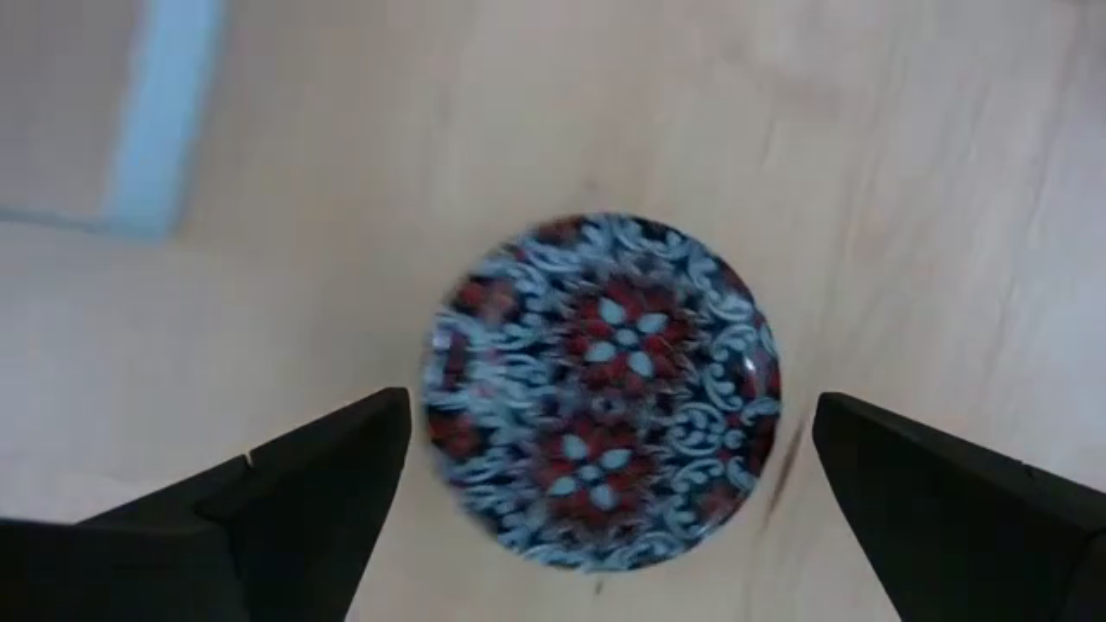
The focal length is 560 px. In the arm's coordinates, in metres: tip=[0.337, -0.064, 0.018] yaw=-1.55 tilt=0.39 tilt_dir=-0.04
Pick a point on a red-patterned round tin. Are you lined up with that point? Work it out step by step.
Red-patterned round tin: at (598, 389)
Where the gripper would land: (609, 414)
Gap right in the picture ≈ -0.004 m
Gap up in the picture ≈ 0.006 m
Picture right, in the arm's axes = (cos(yaw), sin(yaw)) = (cos(-1.55), sin(-1.55)) = (0.021, -1.000)
Picture up, in the arm's axes = (-sin(yaw), cos(yaw)) = (1.000, 0.021)
Move = gap right × picture right + gap up × picture up = -0.004 × (0.021, -1.000) + 0.006 × (1.000, 0.021) = (0.006, 0.004) m
Goal = tip + move = (0.337, -0.064) + (0.006, 0.004) = (0.343, -0.060) m
Distance to move = √(0.006² + 0.004²) = 0.007 m
Lined up (within 0.02 m)? 0.007 < 0.02, so yes
